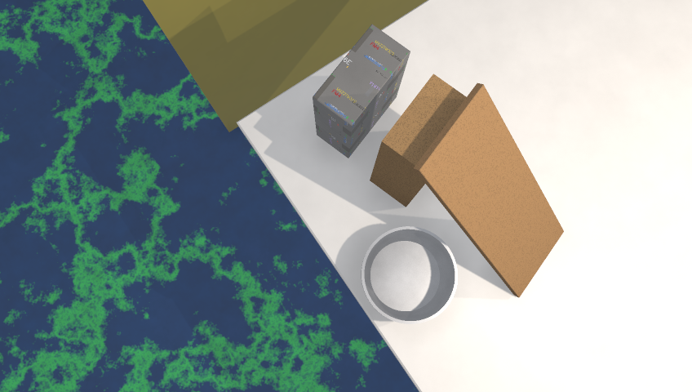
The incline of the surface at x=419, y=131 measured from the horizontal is 0 degrees.
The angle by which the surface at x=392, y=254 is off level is 0 degrees.
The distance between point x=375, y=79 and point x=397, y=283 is 238 mm.
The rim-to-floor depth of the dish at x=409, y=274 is 39 mm.
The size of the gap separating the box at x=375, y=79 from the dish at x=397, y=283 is 103 mm.
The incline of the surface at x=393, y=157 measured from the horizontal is 90 degrees.
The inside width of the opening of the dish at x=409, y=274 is 100 mm.
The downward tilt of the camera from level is 80 degrees.
